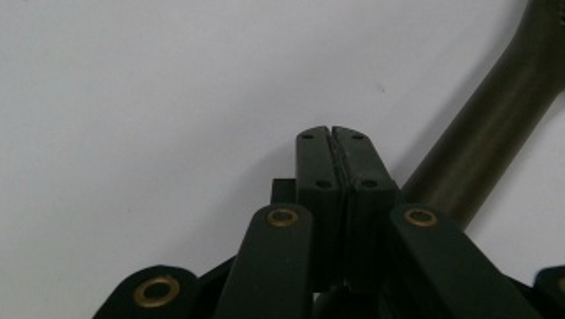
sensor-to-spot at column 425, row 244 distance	0.065 metres
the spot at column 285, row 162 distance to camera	0.115 metres
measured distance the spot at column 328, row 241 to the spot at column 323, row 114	0.049 metres
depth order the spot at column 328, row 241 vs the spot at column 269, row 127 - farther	the spot at column 269, row 127
